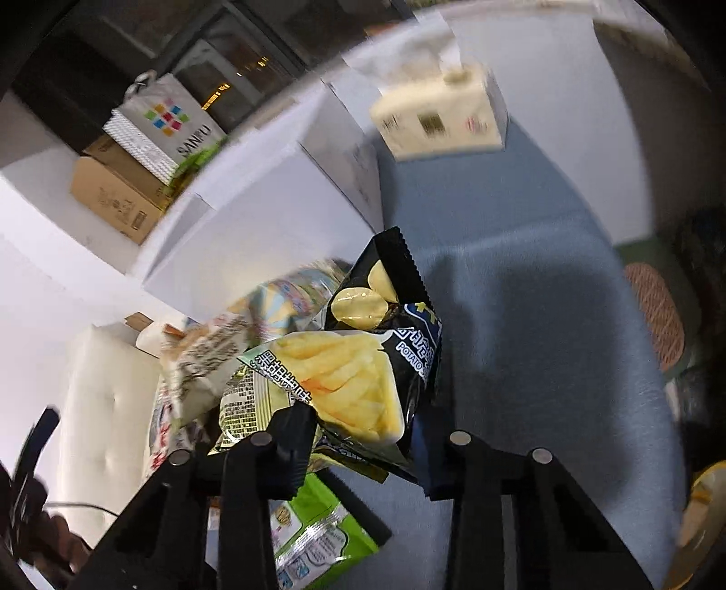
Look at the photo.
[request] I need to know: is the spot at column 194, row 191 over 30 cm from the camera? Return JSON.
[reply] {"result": true}
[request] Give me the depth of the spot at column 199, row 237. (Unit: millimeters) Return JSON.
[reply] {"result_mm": 215}
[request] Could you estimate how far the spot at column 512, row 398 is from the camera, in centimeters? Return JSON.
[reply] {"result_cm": 13.0}
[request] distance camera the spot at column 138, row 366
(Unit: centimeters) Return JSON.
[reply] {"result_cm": 101.7}
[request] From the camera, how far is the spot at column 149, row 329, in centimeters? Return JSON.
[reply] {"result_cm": 100.5}
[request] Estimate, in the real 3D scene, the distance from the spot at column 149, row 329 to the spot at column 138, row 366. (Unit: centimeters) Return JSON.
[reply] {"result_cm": 20.8}
